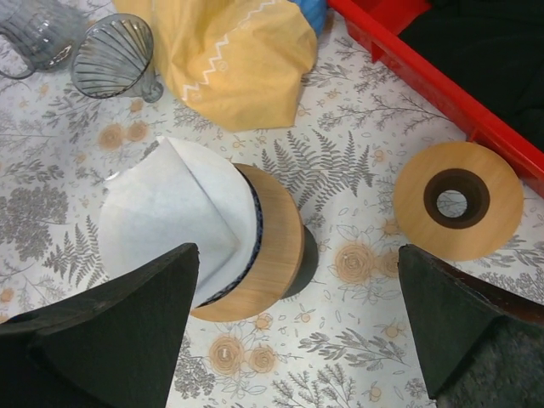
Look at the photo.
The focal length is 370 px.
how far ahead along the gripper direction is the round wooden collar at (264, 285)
roughly 1.7 in
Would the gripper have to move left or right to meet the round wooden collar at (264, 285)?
left
